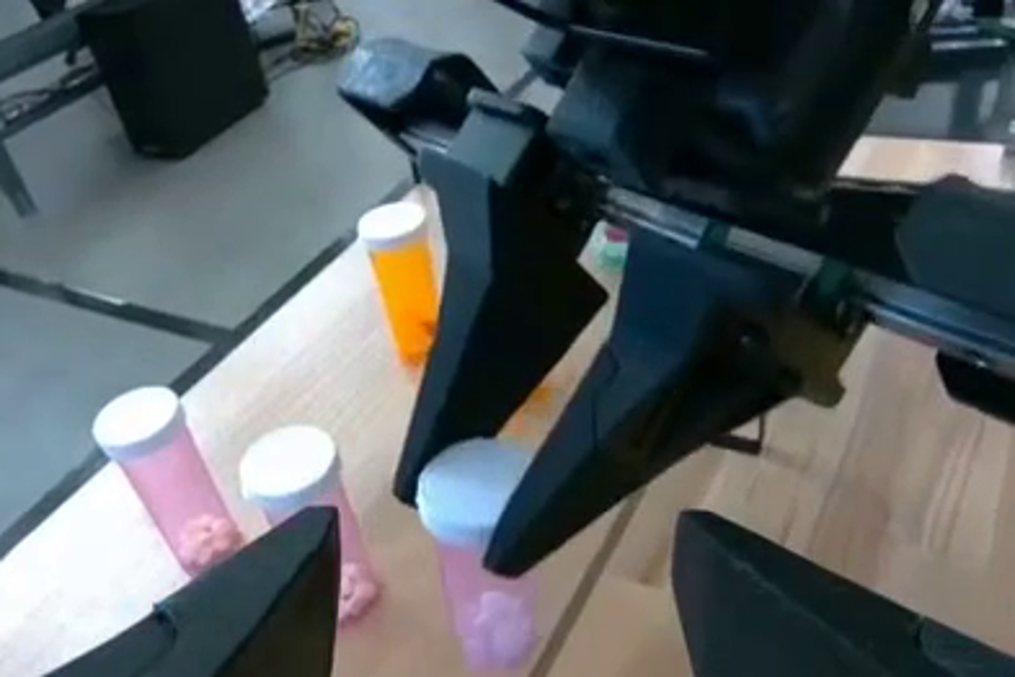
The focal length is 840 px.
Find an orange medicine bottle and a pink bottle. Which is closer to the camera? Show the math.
Orange medicine bottle: at (393, 231), depth ≈ 31.3 cm
Pink bottle: at (140, 427), depth ≈ 24.7 cm
Compare the depths: 24.7 < 31.3
Closer to the camera: pink bottle
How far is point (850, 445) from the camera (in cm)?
46.3
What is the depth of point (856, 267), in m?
0.15
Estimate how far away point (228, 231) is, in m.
2.73
